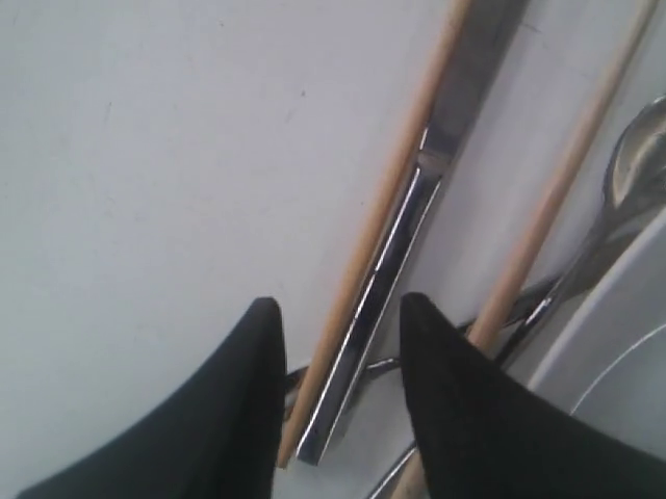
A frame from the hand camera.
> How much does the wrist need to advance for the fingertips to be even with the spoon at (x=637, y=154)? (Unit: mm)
The approach-axis offset between the TCP and the spoon at (x=637, y=154) is 66 mm.
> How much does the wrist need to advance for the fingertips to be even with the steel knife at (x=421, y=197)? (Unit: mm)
The approach-axis offset between the TCP and the steel knife at (x=421, y=197) is 66 mm.
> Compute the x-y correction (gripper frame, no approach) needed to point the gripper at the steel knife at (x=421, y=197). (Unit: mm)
The alignment correction needed for the steel knife at (x=421, y=197) in the end effector's frame is 32 mm to the right and 20 mm up.
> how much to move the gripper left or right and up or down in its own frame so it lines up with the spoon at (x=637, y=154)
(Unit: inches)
The sideways and vertical offset from the gripper's axis to the spoon at (x=637, y=154) is 4.0 in to the right and 1.4 in up.
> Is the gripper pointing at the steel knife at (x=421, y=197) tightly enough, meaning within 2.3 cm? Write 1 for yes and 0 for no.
0
